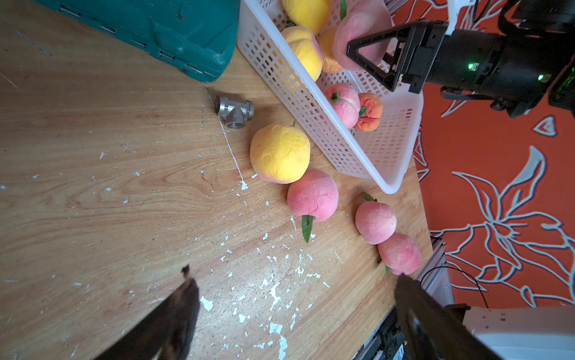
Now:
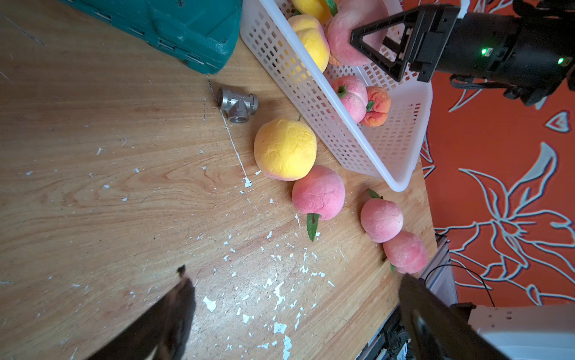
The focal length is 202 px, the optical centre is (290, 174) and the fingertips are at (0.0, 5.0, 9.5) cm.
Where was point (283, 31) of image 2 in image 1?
[276, 42]
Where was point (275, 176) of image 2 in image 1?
[270, 179]
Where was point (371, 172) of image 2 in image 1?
[364, 176]
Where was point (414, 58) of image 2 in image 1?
[406, 70]
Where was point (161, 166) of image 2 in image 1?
[161, 170]
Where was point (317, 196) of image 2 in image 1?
[311, 198]
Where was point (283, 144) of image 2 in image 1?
[277, 148]
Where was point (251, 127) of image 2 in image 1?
[247, 132]
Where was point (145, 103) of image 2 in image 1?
[146, 110]
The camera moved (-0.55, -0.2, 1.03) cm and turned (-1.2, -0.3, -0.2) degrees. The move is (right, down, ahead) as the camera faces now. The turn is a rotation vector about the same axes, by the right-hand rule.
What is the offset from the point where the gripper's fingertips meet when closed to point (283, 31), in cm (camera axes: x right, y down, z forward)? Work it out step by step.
Same point in image 1: (276, 42)
Lens distortion: small
With the camera's turn undone = (276, 42) rotated by (1.2, 0.3, 0.2) degrees = (277, 36)
Disparity in x = 277 − 283 = -6 px, too small to triangulate
Estimated depth ≈ 19.5 cm
Right of the camera ≈ -0.7 cm
Down from the camera ≈ -12.9 cm
Offset = (right, down, depth) − fingertips = (-0.7, -12.9, 19.5) − (0.0, 5.0, 9.5) = (-0.7, -17.9, 10.0) cm
Between the fingers? no
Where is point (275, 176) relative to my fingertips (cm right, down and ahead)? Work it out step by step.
Same point in image 1: (270, 179)
Lens distortion: small
With the camera's turn undone = (270, 179) rotated by (1.2, 0.3, 0.2) degrees = (271, 175)
Disparity in x = 271 − 275 = -4 px, too small to triangulate
Estimated depth ≈ 24.6 cm
Right of the camera = (x − centre x) × depth / focal length = (275 − 290) × 24.6 / 202 = -1.8 cm
Down from the camera = (y − centre y) × depth / focal length = (176 − 174) × 24.6 / 202 = 0.2 cm
Offset = (right, down, depth) − fingertips = (-1.8, 0.2, 24.6) − (0.0, 5.0, 9.5) = (-1.8, -4.8, 15.1) cm
Between the fingers? no
